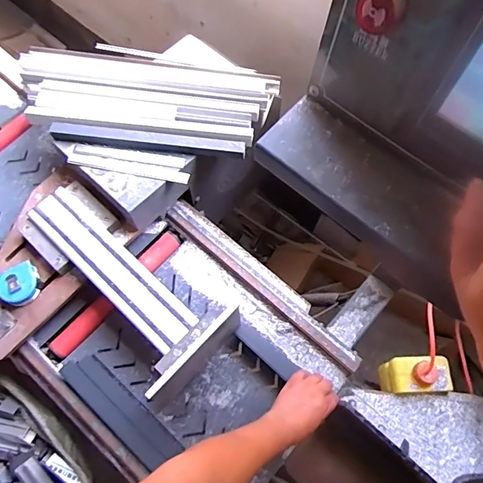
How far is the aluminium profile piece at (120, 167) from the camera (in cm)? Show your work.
Edge pixels: (67, 156), (189, 178)
Physical size ≈ 22.6 cm
Size in pixels = sqrt((189 - 67)^2 + (178 - 156)^2) = 124 px
Focal length ≈ 430 px
Distance = focal length * physical size / size in pixels = 430 * 22.6 / 124 = 78.4 cm
